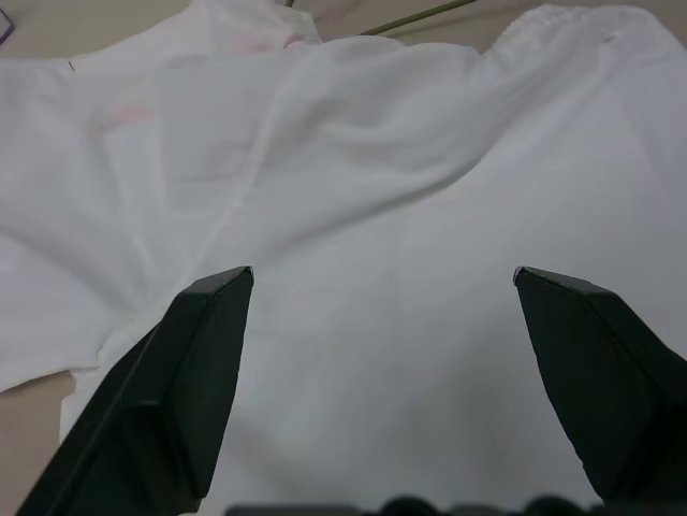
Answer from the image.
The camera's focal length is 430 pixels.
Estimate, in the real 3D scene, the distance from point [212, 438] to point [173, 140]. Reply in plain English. roughly 22.7 cm
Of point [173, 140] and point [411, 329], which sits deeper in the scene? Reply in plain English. Point [173, 140] sits farther back.
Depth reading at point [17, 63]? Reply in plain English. Roughly 36.4 cm.
